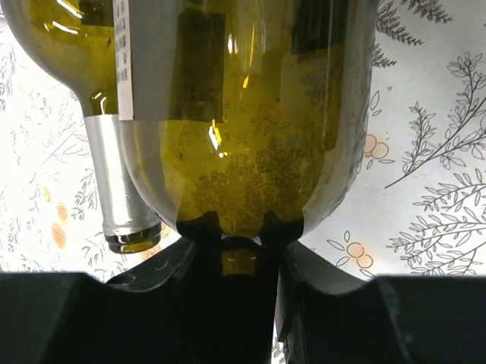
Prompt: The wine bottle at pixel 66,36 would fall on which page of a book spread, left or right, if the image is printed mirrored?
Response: right

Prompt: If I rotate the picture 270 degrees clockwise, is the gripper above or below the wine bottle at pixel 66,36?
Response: above

